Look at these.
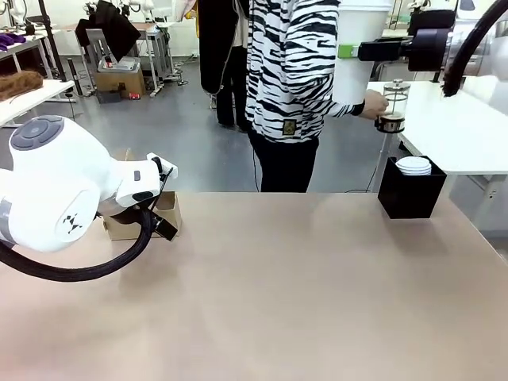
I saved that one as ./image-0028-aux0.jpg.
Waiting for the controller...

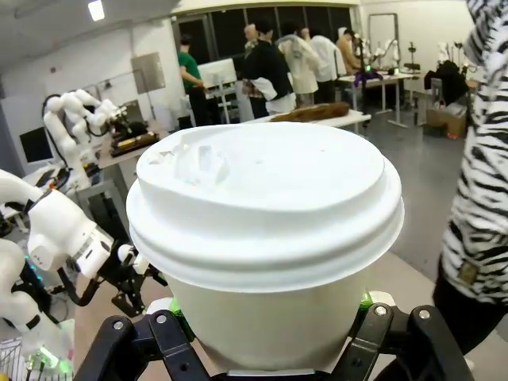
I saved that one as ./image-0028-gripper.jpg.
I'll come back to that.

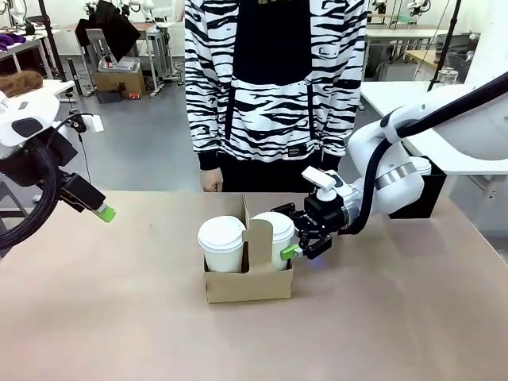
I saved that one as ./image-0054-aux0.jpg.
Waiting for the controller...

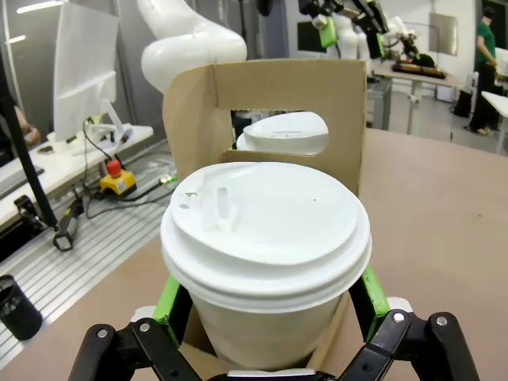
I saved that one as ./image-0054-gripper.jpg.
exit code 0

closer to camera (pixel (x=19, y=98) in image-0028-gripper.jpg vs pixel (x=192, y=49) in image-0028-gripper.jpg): Pixel (x=19, y=98) in image-0028-gripper.jpg.
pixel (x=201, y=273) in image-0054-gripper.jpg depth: 8 cm.
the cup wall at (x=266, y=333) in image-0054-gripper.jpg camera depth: 9 cm.
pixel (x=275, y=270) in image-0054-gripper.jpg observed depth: 8 cm.
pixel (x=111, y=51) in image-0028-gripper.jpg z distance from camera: 467 cm.
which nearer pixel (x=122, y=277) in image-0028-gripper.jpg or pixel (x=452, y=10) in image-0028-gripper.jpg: Pixel (x=122, y=277) in image-0028-gripper.jpg.
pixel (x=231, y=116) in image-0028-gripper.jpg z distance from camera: 476 cm.
